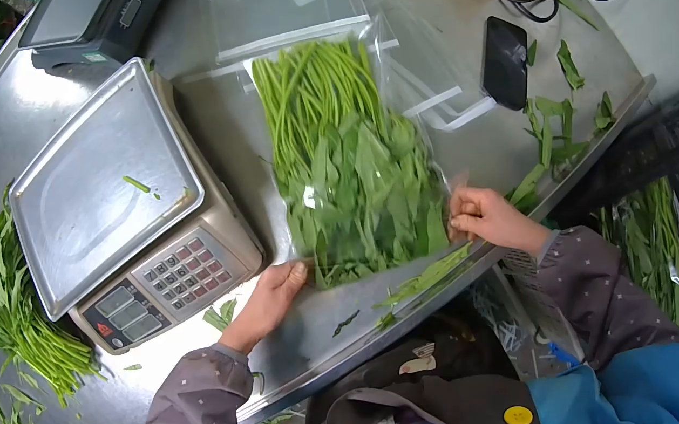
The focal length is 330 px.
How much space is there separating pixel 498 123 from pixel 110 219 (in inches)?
85.08

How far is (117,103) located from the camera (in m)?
0.359

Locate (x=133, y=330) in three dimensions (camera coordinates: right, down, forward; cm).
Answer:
(-31.1, 17.9, 40.9)

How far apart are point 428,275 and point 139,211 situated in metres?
0.395

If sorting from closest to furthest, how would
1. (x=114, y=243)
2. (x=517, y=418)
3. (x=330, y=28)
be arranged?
(x=517, y=418) < (x=114, y=243) < (x=330, y=28)

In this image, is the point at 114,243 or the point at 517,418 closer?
the point at 517,418

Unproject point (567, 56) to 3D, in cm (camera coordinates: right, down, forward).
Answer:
(43.2, -29.5, 46.2)

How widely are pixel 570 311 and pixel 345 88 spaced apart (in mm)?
396

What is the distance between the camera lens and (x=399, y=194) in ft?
1.343

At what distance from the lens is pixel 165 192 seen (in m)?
0.351

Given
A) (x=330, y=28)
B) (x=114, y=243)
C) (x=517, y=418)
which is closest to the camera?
(x=517, y=418)

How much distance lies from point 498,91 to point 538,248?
2.519 ft

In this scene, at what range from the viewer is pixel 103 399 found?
1.448ft

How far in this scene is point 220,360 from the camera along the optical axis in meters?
0.304

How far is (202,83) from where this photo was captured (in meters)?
0.482

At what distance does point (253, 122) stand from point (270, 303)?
0.859ft

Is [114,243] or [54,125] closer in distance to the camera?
[114,243]

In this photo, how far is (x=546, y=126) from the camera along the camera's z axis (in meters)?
0.454

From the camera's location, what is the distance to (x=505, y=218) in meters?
0.358

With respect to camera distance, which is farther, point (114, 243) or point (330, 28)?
point (330, 28)

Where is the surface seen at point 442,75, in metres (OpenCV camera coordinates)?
(0.160, -0.211, 0.463)

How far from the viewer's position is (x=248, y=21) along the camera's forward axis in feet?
1.549

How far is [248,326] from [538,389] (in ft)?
0.983
